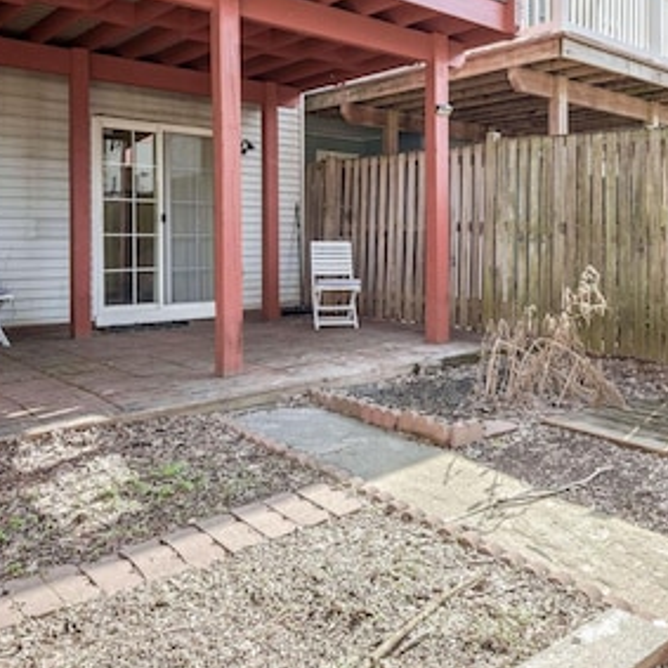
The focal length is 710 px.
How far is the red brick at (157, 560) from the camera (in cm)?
220.1
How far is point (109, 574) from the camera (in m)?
2.11
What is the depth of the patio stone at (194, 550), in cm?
229.5
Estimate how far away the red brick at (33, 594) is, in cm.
199.0
